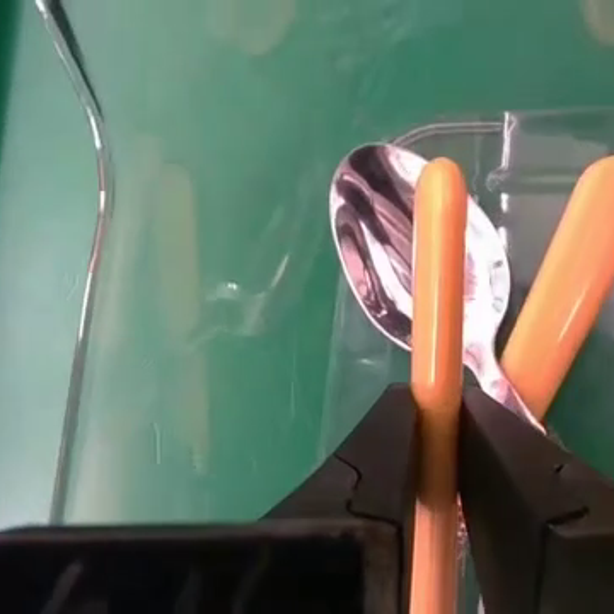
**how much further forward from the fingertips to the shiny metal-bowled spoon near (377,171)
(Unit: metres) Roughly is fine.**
0.05

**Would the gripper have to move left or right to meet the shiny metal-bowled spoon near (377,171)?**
left

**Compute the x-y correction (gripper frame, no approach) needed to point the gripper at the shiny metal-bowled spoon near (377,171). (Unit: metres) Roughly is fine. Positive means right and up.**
(-0.01, +0.04)

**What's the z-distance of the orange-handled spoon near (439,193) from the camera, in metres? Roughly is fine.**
0.10

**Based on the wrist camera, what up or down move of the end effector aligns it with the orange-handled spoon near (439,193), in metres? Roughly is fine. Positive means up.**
+0.04

